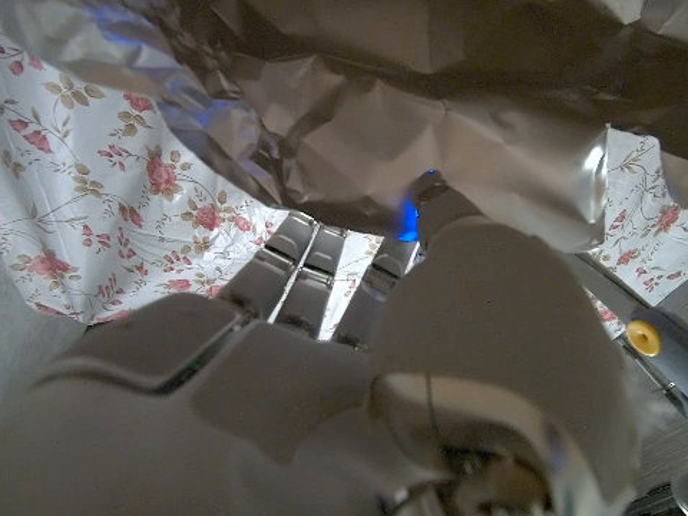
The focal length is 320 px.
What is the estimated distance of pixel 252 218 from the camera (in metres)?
0.677

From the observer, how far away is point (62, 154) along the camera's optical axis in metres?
0.600

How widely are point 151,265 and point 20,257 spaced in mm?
257

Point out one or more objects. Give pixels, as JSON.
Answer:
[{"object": "foil", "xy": [485, 99]}]

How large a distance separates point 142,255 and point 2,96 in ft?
0.975

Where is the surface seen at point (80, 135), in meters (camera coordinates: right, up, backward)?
(-0.438, 0.189, -0.588)

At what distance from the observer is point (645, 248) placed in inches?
32.02

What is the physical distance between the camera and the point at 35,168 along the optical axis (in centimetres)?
60.8

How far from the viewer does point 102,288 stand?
0.789 metres

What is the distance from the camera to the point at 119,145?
607 millimetres

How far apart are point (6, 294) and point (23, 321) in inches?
5.44

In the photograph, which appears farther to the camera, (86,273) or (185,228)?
(86,273)

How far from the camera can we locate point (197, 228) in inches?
26.89

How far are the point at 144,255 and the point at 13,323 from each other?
24.81 inches

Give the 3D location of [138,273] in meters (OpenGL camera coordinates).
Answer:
(-0.443, -0.032, -0.740)

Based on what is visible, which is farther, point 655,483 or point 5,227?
point 655,483

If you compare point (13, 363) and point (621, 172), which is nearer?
point (621, 172)

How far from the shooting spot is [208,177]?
2.054 feet
